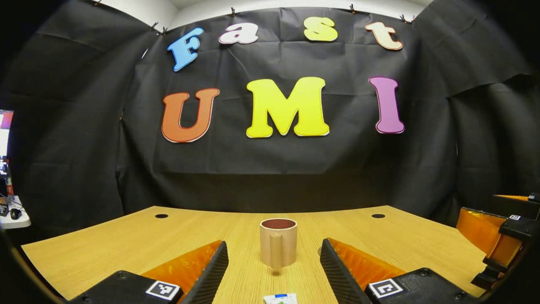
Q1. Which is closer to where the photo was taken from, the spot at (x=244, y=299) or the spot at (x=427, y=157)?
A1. spot at (x=244, y=299)

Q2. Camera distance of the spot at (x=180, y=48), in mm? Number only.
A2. 821

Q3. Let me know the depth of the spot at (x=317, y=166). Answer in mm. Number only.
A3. 705

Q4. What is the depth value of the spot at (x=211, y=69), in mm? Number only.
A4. 791

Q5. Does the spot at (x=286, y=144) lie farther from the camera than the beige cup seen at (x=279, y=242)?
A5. yes

